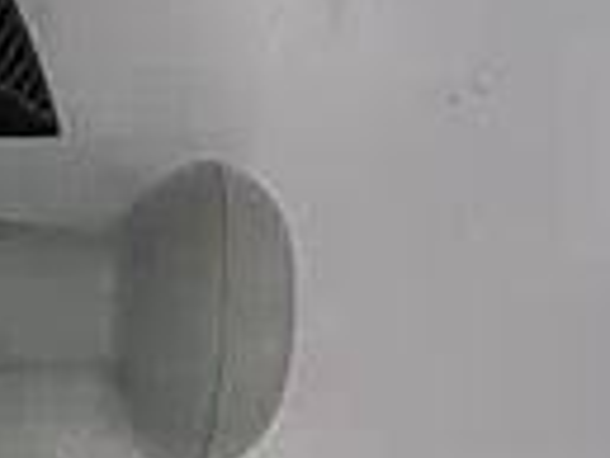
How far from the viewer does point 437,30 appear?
349 millimetres

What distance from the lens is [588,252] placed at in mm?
400

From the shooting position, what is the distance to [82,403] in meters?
0.259

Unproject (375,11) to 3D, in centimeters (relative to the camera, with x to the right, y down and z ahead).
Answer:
(2.3, -6.8, 33.1)

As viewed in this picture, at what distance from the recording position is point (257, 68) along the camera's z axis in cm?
29.9

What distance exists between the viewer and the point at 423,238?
0.338 m

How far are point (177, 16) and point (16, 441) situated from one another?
11.8cm

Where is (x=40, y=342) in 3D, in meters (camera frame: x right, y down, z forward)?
(-0.063, 0.028, 0.252)

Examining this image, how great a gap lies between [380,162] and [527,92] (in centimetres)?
8.3

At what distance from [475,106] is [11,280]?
17.9 cm

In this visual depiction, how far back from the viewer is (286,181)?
11.94 inches

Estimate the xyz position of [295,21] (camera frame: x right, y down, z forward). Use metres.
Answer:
(-0.002, -0.061, 0.309)

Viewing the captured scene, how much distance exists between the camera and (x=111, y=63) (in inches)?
10.59

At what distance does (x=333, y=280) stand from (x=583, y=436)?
14.4 cm

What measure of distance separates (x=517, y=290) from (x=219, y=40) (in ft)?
0.483

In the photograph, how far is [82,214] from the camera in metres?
0.261

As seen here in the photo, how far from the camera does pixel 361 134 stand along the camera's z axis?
32.4cm
